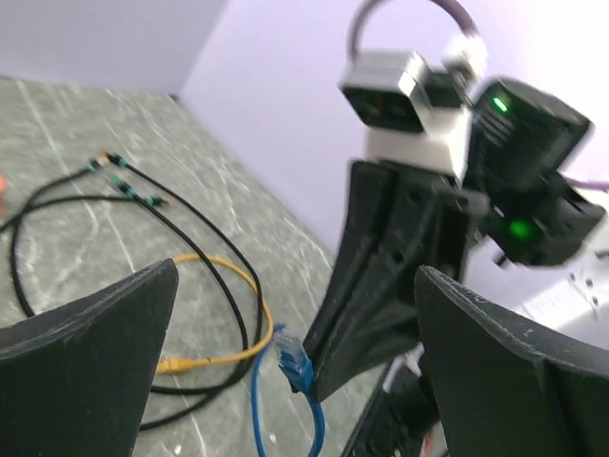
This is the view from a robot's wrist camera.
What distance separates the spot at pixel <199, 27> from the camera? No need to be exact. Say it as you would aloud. Eighty-six centimetres.
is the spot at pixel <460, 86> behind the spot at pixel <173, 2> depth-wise No.
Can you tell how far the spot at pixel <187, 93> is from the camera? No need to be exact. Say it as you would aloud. Ninety-six centimetres.
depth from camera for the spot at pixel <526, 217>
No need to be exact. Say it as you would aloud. Thirty-one centimetres.
